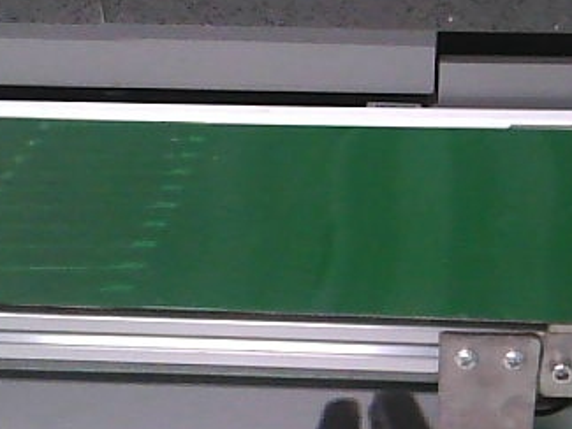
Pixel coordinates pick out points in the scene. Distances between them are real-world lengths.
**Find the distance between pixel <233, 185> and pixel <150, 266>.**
Around 6.5 cm, point to point.

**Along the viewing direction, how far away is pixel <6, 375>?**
I'd say 37.9 cm.

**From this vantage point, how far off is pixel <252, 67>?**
The camera is 60.6 cm from pixel <252, 67>.

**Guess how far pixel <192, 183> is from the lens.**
Close to 37.5 cm.

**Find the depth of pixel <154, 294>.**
That's 30.7 cm.

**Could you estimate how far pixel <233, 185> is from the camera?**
About 37.3 cm from the camera.

